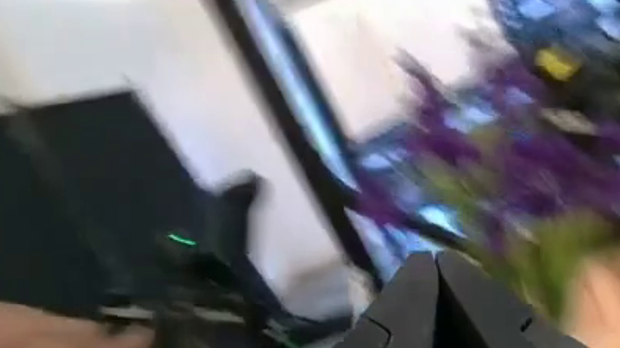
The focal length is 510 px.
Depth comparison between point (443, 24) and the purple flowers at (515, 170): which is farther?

Point (443, 24).

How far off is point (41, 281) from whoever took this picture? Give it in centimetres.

203.9 cm.

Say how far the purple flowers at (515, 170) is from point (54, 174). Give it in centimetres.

227.1 cm.

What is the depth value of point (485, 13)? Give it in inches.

116.5 in.

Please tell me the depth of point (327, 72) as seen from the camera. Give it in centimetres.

310.8 cm.

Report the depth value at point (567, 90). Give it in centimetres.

50.2 cm.

